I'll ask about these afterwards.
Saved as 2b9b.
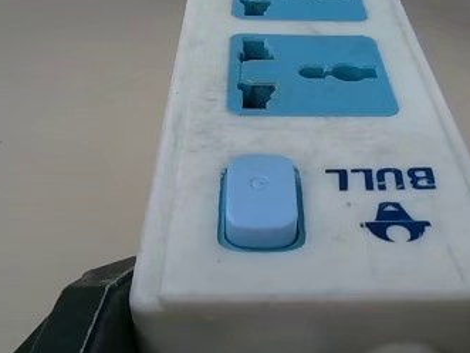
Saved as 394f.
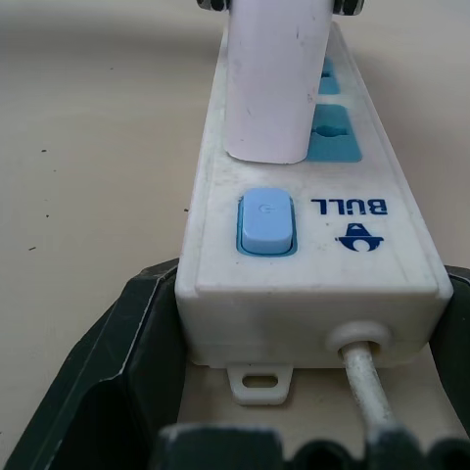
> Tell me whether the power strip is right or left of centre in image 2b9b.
Right.
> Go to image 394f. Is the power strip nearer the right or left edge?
Right.
